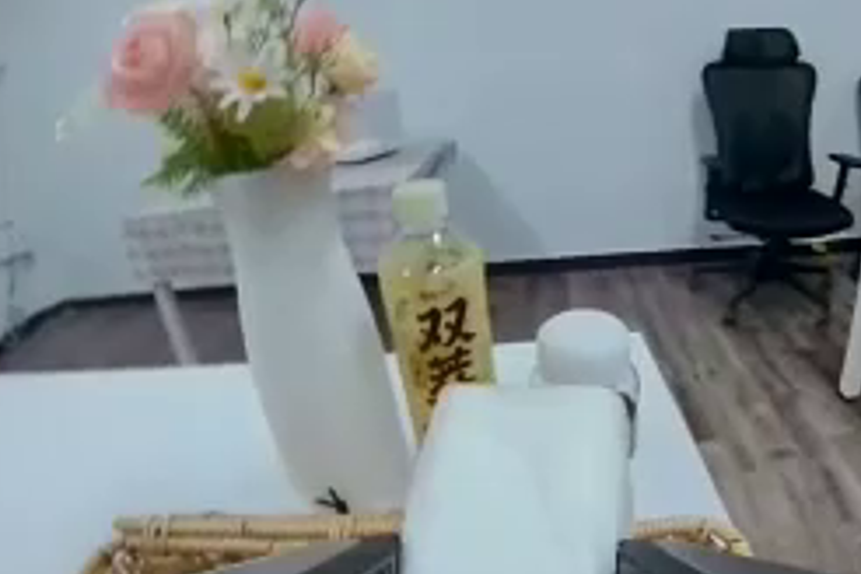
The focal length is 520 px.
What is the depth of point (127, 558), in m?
0.217
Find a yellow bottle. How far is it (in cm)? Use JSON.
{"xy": [435, 313], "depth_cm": 28.8}
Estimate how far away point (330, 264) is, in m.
0.303
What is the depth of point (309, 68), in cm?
25.3
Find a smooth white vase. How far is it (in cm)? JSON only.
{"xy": [302, 334], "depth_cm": 29.9}
